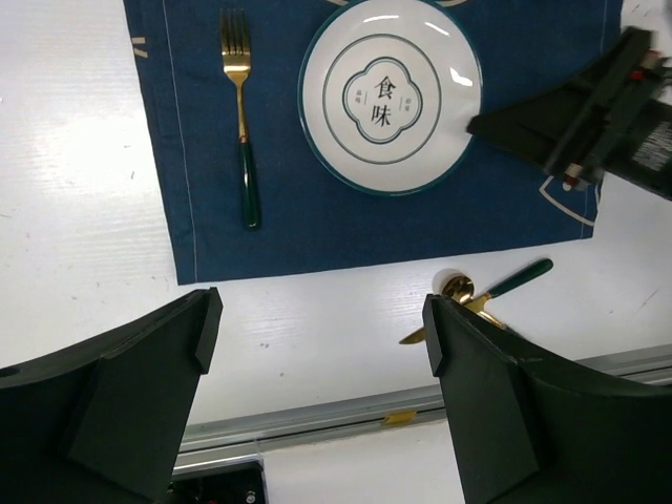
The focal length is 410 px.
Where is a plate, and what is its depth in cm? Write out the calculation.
Position in the image: (391, 79)
Edge pixels: (298, 97), (480, 97)
Apparent span = 480 − 298 = 182 px
Actual span ≈ 17.7 cm
Depth = focal length × actual span ÷ apparent span = 410 × 17.7 ÷ 182 = 39.9 cm
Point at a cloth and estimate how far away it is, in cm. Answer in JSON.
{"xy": [496, 204], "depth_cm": 44.1}
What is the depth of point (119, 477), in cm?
8.9
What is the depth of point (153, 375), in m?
0.10
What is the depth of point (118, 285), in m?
0.40
